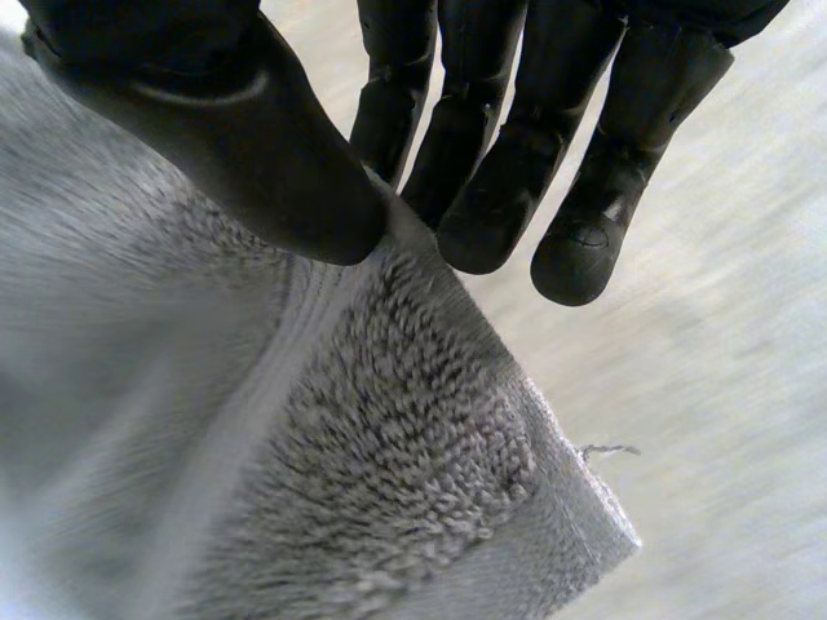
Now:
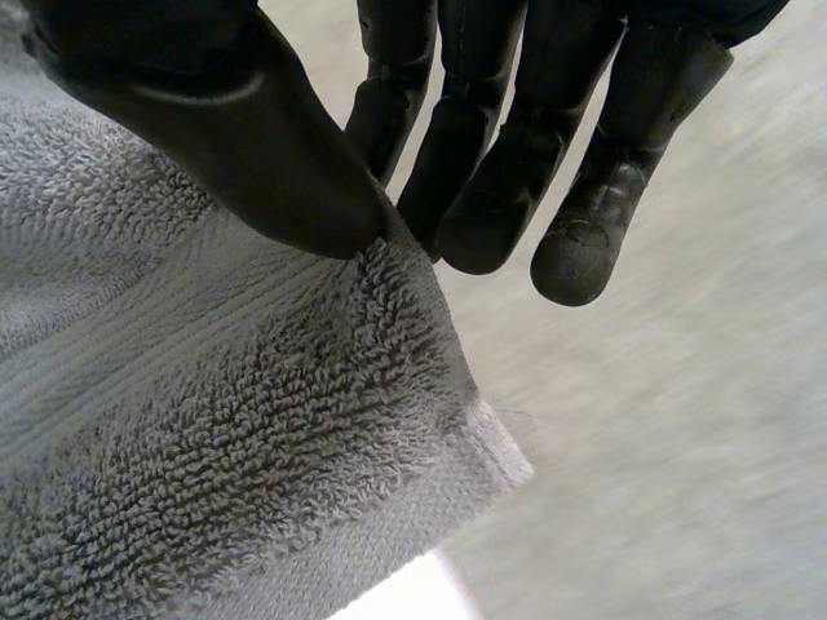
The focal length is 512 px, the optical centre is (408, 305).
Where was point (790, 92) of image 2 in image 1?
[625, 262]
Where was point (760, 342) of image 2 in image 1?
[642, 501]
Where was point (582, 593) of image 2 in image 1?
out of view
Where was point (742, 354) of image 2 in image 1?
[628, 514]
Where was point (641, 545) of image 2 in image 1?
out of view
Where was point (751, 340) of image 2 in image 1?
[633, 498]
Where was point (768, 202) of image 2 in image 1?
[625, 360]
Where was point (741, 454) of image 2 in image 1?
out of view
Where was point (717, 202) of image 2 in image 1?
[581, 361]
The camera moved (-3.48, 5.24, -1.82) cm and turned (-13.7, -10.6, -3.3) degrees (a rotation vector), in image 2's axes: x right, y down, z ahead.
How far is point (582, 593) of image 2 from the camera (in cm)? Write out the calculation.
Match in image 1: out of view, so can't triangulate
Depth ≈ 55.7 cm
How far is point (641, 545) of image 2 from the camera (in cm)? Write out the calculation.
Match in image 1: out of view, so can't triangulate
Depth ≈ 53.4 cm
